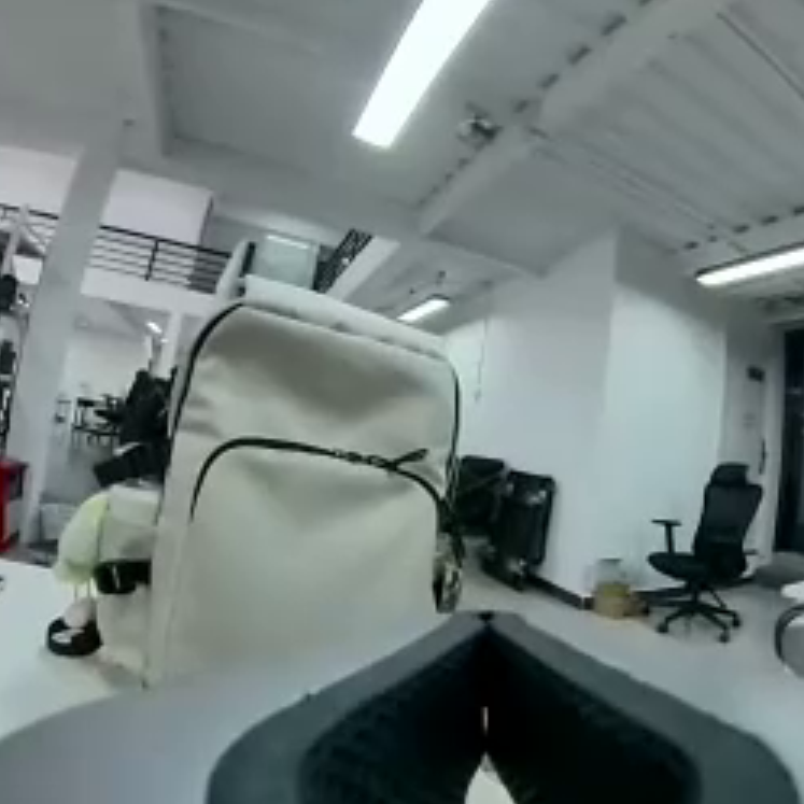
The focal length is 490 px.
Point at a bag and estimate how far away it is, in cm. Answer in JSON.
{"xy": [314, 411], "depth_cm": 48.2}
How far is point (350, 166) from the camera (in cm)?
331.1
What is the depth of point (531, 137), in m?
2.432
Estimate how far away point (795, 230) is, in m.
3.020
